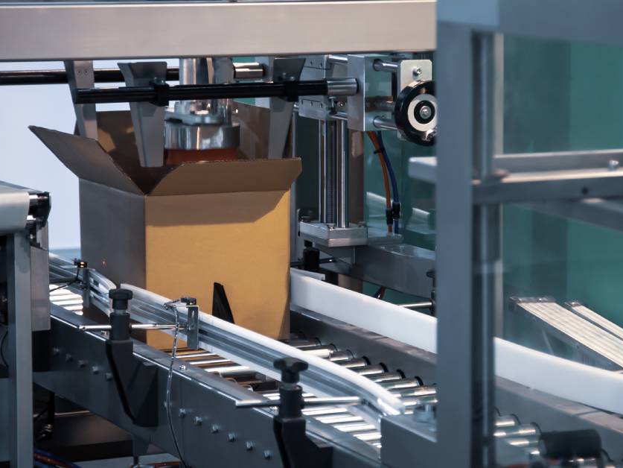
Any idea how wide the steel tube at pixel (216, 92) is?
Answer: 0.1ft
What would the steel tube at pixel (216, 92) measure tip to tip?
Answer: 1.8ft
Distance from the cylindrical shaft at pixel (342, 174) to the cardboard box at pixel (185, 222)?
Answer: 1.7ft
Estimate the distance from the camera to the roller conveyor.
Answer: 11.9ft
